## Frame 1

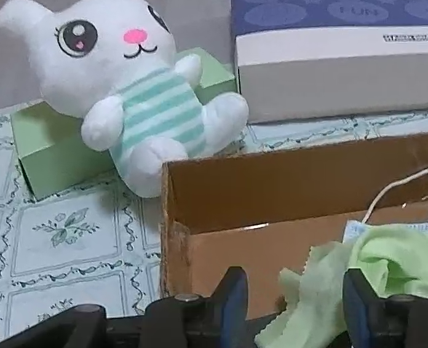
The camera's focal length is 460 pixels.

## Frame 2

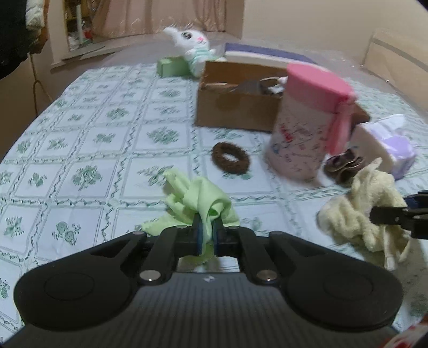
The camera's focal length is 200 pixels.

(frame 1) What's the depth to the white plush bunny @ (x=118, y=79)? ~29.6 cm
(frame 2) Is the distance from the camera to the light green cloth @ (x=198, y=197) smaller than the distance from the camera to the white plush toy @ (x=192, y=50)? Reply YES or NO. YES
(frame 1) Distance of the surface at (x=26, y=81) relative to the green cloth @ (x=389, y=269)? ~45.9 cm
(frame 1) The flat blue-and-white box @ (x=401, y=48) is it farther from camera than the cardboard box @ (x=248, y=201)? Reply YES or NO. YES
